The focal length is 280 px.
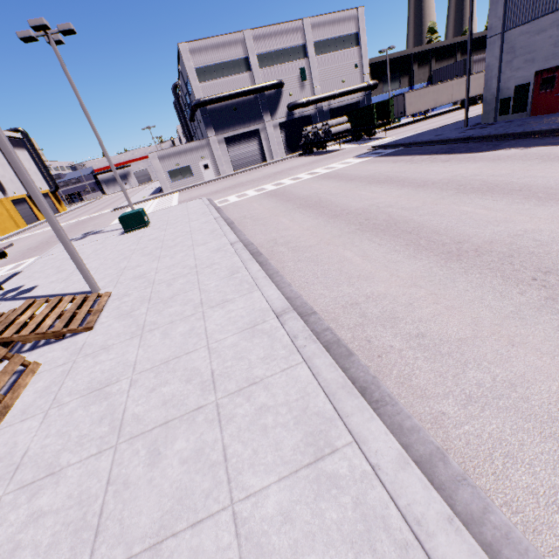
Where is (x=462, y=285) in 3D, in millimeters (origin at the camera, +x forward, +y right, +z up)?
(4836, 3166, -98)

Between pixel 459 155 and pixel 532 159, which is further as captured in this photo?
pixel 459 155

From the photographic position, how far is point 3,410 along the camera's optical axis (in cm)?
438

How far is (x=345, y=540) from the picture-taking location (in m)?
2.09

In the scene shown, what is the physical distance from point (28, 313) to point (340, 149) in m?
32.6

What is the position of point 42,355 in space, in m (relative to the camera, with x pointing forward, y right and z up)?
(5.81, -4.93, -1.57)

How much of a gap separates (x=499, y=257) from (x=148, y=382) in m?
6.56

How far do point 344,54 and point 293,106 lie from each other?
33.9 ft

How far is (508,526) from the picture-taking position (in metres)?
2.08

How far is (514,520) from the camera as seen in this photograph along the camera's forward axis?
215cm

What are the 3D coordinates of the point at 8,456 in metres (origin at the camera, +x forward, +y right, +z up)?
(3.62, -3.51, -2.29)

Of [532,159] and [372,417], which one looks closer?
[372,417]

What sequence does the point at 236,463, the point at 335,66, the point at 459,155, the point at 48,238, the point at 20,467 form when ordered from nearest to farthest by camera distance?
the point at 236,463
the point at 20,467
the point at 459,155
the point at 48,238
the point at 335,66

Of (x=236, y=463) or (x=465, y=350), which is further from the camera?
(x=465, y=350)

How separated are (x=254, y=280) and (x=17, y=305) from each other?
8736mm

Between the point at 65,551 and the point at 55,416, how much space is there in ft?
7.01

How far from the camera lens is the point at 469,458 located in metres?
2.58

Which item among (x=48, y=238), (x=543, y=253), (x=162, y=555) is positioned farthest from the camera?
(x=48, y=238)

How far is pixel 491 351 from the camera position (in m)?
3.52

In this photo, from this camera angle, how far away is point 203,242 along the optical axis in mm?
10477

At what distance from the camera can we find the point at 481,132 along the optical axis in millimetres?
16781

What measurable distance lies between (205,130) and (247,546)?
4180 centimetres

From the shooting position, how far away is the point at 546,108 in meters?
16.6
